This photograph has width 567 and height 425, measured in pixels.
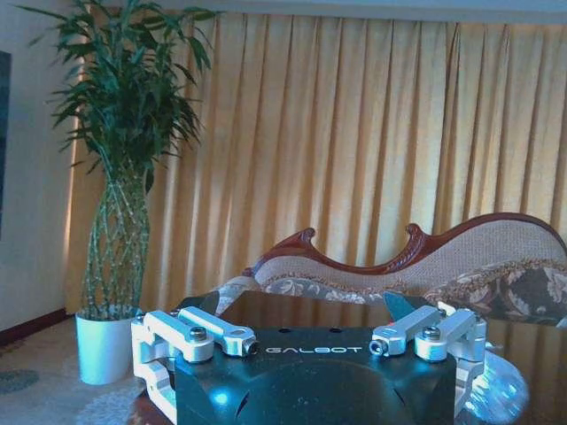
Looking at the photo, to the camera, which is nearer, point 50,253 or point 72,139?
point 72,139

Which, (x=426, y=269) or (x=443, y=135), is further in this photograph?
(x=443, y=135)

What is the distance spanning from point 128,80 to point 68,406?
1583 millimetres

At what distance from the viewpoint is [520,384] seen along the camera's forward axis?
0.344 m

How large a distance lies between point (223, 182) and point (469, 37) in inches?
77.50

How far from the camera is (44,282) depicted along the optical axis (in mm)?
2415

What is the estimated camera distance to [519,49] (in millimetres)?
2349

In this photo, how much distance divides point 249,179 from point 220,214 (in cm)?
33.5

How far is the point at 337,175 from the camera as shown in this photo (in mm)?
2437

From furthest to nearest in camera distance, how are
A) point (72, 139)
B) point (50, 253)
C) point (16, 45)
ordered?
point (50, 253) > point (16, 45) > point (72, 139)

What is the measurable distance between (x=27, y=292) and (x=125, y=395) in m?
1.149

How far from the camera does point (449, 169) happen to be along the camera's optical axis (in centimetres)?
239.6

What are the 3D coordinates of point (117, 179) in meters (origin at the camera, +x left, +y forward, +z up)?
(0.885, 1.835, 0.198)

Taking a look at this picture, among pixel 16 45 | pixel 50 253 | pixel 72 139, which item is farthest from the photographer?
pixel 50 253

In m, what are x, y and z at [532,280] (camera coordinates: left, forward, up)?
(-1.109, 1.549, -0.284)

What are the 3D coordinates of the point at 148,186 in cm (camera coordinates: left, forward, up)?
(81.4, 207.6, 18.2)

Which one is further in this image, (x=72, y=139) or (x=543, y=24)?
(x=543, y=24)

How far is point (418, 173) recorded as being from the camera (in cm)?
237.6

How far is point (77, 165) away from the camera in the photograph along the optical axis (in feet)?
8.341

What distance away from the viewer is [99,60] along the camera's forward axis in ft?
5.626

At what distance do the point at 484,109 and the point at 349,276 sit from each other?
156.2cm

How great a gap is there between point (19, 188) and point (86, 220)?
502 mm

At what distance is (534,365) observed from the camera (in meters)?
0.500
